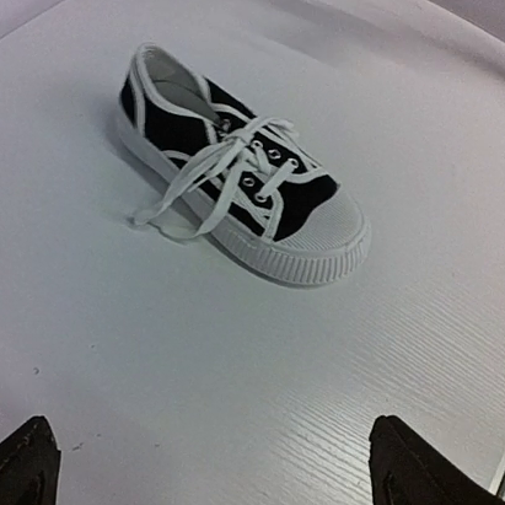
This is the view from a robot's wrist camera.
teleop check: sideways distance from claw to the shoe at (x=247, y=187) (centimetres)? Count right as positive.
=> 2.2
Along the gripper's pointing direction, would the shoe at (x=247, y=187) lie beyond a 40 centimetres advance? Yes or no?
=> No.
